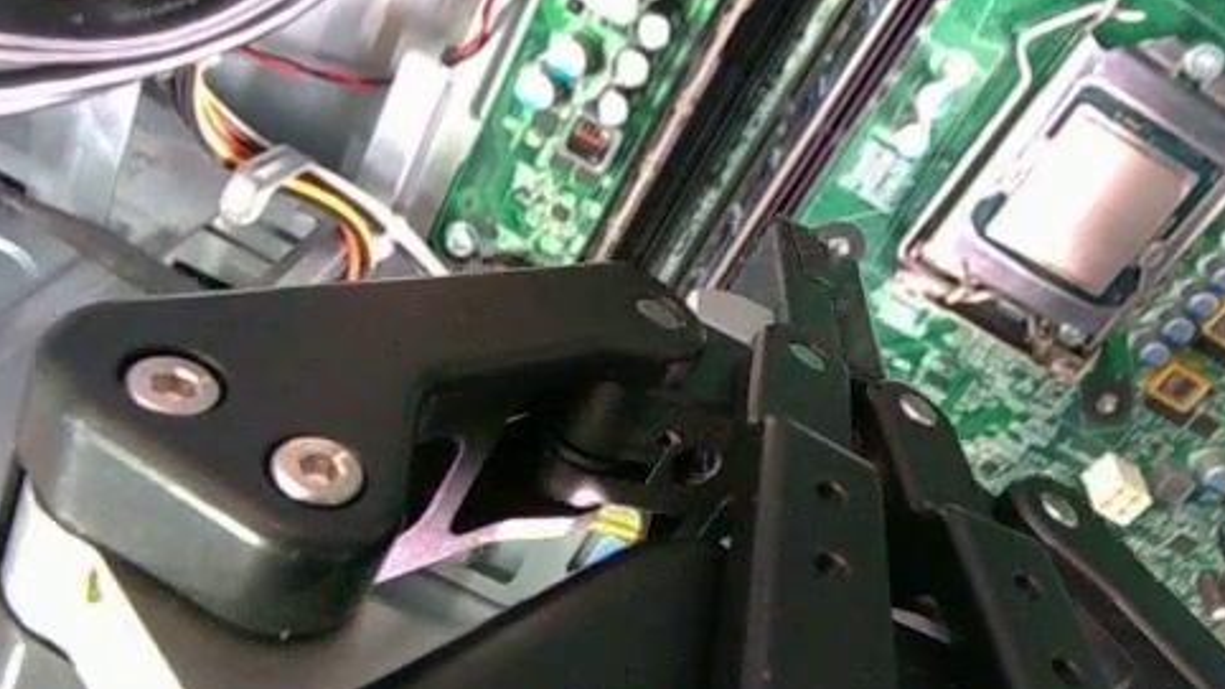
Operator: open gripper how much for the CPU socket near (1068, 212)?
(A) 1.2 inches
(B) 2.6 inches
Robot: B
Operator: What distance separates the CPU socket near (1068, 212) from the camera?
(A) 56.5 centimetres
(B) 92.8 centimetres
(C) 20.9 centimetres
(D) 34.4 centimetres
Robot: C
